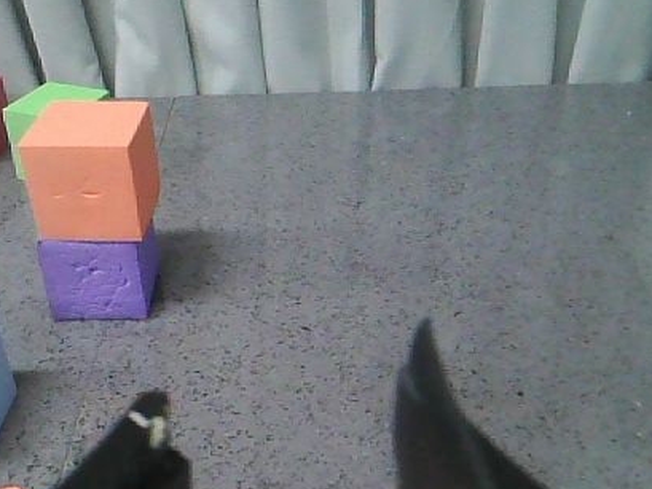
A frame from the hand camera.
The surface at x=367, y=43 sits 76 cm from the camera.
Of the surface at x=445, y=258 and the surface at x=518, y=3, the lower depth value goes to the surface at x=445, y=258.
From the surface at x=648, y=370 to the surface at x=509, y=397 it is 8 cm.
Looking through the camera, the surface at x=501, y=2 is about 73 cm away.
The estimated distance from the surface at x=518, y=3 to the surface at x=163, y=266 is 42 cm.
Relative to the camera, the surface at x=509, y=397 sits at a depth of 43 cm.
